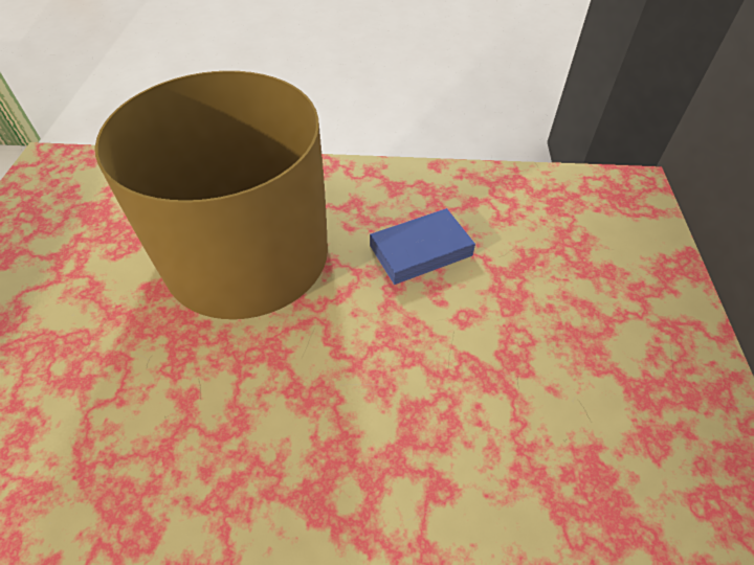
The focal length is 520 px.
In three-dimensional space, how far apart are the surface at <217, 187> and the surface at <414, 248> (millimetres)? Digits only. 248
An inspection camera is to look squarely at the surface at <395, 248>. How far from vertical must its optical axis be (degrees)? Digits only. 0
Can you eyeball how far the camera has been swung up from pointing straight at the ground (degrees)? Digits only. 39
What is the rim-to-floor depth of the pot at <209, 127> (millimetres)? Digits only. 162
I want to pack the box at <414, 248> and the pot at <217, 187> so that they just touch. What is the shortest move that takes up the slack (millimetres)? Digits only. 47
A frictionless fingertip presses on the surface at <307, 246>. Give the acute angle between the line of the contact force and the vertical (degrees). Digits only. 88
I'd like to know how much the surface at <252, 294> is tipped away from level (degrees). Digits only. 87
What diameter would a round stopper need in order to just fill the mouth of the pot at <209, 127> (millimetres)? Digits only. 187
